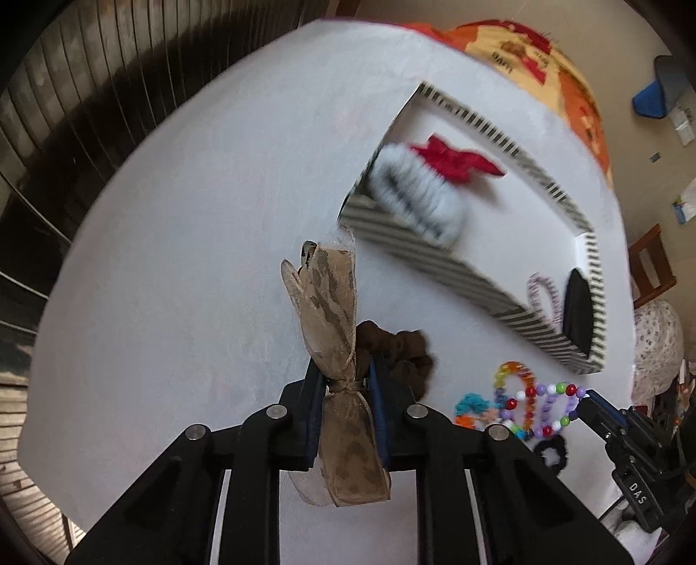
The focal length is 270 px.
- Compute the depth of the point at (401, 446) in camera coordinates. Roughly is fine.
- About 6 centimeters from the camera.
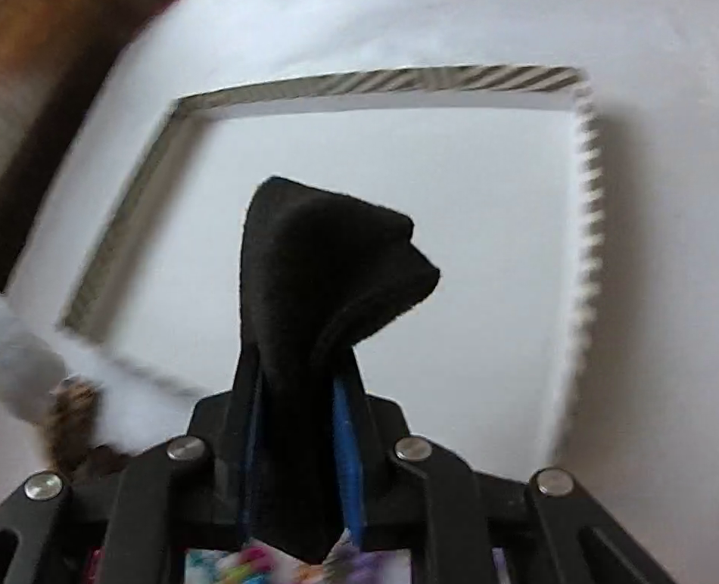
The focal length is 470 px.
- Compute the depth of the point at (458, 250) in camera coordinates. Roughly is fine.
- About 25 centimeters from the camera.
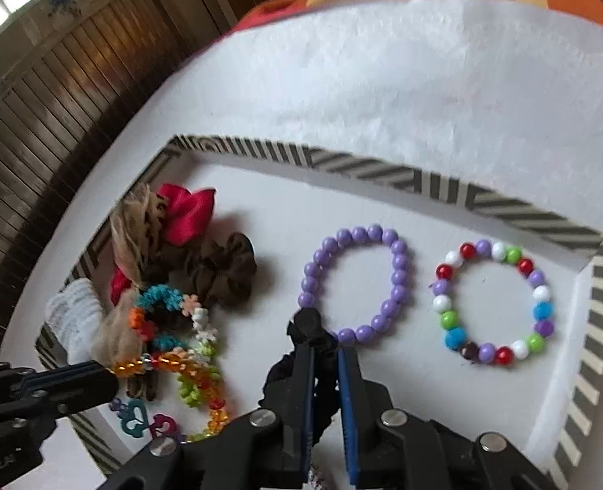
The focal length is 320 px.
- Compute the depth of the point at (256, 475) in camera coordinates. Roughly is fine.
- About 6 centimeters from the camera.
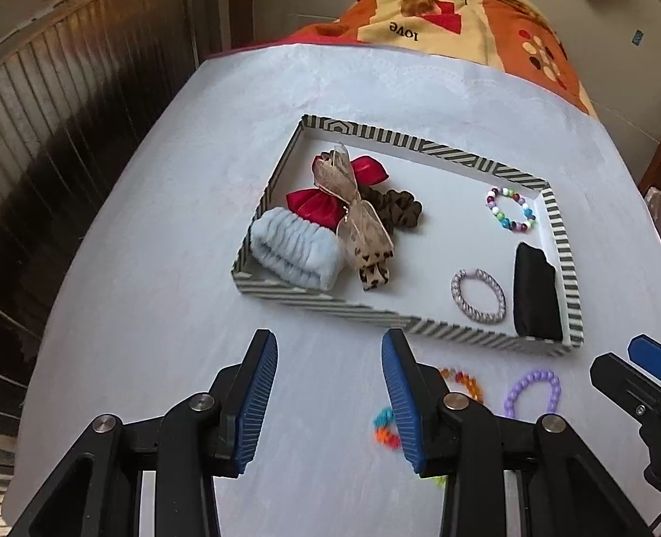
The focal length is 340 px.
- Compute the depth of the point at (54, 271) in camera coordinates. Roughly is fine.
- About 35 centimeters from the camera.
